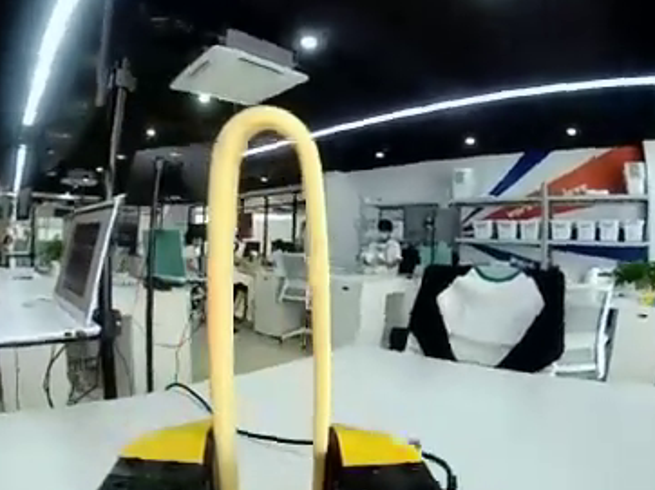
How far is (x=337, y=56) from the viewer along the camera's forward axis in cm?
326.0

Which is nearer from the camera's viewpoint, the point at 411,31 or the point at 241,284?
the point at 411,31

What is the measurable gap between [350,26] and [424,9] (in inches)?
25.31

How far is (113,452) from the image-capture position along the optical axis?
387mm

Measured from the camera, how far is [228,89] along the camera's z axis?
322.2 cm

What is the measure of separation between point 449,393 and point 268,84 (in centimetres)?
305.8

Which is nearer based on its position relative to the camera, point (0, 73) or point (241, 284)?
point (0, 73)

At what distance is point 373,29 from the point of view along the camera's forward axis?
9.264 ft

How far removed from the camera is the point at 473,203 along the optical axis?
4836 millimetres

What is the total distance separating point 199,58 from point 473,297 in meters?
2.662

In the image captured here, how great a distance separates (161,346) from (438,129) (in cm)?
437.6

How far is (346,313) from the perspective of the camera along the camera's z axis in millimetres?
3419

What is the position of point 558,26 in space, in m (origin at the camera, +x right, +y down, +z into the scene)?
(1.971, -1.771, 2.327)

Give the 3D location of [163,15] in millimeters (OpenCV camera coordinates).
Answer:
(-1232, -1865, 2438)

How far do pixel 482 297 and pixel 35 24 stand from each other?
351.5cm

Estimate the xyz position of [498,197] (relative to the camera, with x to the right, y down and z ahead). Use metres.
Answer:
(2.272, -0.619, 4.659)

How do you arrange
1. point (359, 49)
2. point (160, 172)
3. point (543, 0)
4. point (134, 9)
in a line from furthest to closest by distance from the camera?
point (359, 49) > point (134, 9) > point (543, 0) > point (160, 172)

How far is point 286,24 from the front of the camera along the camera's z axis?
2.758m

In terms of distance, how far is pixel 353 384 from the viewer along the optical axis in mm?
764

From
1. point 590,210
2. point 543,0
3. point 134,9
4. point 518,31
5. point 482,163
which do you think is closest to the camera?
point 543,0

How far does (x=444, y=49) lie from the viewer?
3.020 m

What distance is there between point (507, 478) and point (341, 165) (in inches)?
235.58

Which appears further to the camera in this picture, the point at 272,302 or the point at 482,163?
the point at 482,163
